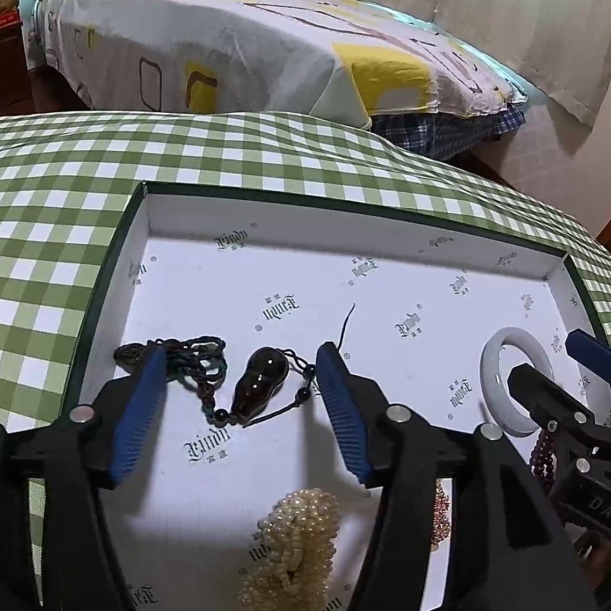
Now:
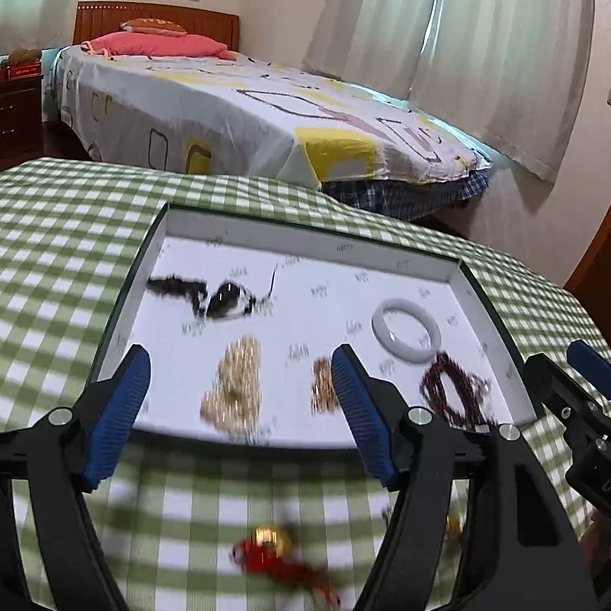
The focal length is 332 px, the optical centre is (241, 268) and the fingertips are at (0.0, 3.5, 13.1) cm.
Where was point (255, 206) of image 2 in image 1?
[292, 165]
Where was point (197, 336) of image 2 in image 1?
[219, 461]
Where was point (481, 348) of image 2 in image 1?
[582, 384]
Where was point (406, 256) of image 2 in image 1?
[510, 248]
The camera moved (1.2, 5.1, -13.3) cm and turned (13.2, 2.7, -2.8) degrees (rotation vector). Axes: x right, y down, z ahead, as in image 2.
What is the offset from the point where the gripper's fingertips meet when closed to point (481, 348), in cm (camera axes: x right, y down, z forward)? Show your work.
In image 1: (582, 384)
Lens distortion: too large to triangulate
Depth ≈ 25.6 cm
Right of the camera ≈ 23.5 cm
Down from the camera ≈ 7.9 cm
From the fingertips = (right, down, depth) - fingertips = (23.5, 7.9, 25.6) - (0.0, 3.5, 13.1) = (23.5, 4.4, 12.5) cm
Between the fingers? no
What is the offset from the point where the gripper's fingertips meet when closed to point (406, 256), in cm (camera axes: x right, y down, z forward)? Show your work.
In image 1: (510, 248)
Lens distortion: too large to triangulate
Depth ≈ 31.6 cm
Right of the camera ≈ 17.2 cm
Down from the camera ≈ -1.3 cm
From the fingertips = (right, down, depth) - fingertips = (17.2, -1.3, 31.6) - (0.0, 3.5, 13.1) = (17.2, -4.8, 18.5) cm
Between the fingers? no
